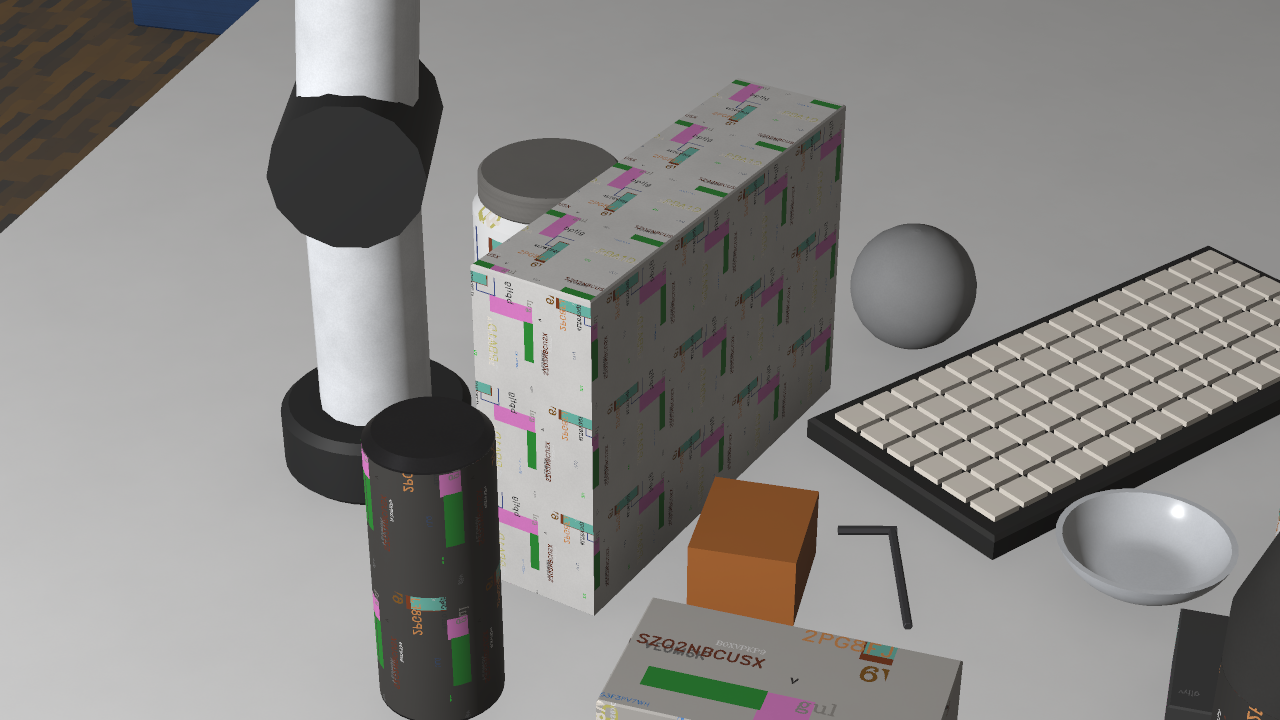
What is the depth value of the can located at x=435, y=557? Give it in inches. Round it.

34

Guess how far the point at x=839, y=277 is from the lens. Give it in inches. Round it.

49

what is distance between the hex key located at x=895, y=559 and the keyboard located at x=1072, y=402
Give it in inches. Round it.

6

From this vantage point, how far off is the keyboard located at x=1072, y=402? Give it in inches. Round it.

44

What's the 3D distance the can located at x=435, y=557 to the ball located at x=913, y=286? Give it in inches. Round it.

14

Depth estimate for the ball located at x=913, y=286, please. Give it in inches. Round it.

45

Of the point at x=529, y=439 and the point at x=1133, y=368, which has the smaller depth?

point at x=529, y=439

